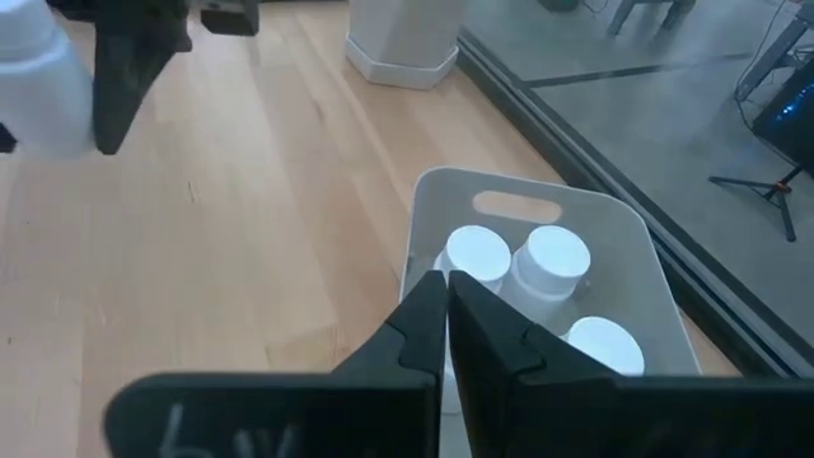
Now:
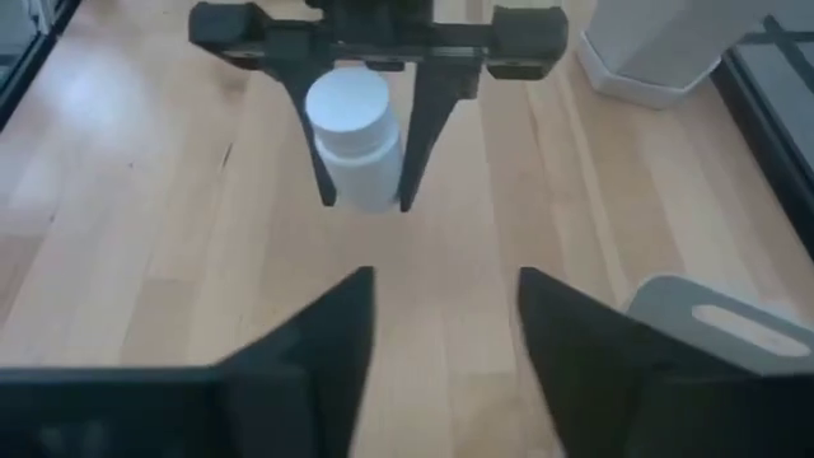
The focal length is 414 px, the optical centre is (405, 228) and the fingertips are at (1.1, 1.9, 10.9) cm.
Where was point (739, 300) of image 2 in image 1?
[511, 178]
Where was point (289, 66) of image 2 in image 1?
out of view
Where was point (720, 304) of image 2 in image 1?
[495, 188]
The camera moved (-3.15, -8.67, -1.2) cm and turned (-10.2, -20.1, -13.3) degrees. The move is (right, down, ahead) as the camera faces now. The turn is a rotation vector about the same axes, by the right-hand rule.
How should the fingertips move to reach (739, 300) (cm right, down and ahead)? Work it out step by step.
Same point in image 1: (511, 178)
Lens distortion: small
Corrected for the turn = (511, 178) rotated by (10.2, 20.1, 13.3) degrees = (717, 136)
Shift in y = 136 - 300 = -164 px
Pixels from centre = 136 - 228 = -92 px
Depth = (focal length · move down - pixels from centre · move ahead) / shift = (414 · (-8.67) - (-92) · (-1.2)) / (-164) = (-3589.38 - 110.4) / (-164) = -3699.78 / (-164) = 22.6 cm
Right of the camera ≈ 18.5 cm
Down from the camera ≈ 4.0 cm
Offset = (right, down, depth) - fingertips = (18.5, 4.0, 22.6) - (1.1, 1.9, 10.9) = (17.4, 2.1, 11.7) cm
Between the fingers? no
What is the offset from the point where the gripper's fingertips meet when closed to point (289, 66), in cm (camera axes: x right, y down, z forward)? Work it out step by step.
Same point in image 1: out of view, so can't triangulate
Estimated depth ≈ 20.3 cm
Right of the camera = (x - centre x) · depth / focal length = (289 - 405) · 20.3 / 414 = -5.7 cm
Down from the camera = (y - centre y) · depth / focal length = (66 - 228) · 20.3 / 414 = -7.9 cm
Offset = (right, down, depth) - fingertips = (-5.7, -7.9, 20.3) - (1.1, 1.9, 10.9) = (-6.8, -9.8, 9.4) cm
Between the fingers? no
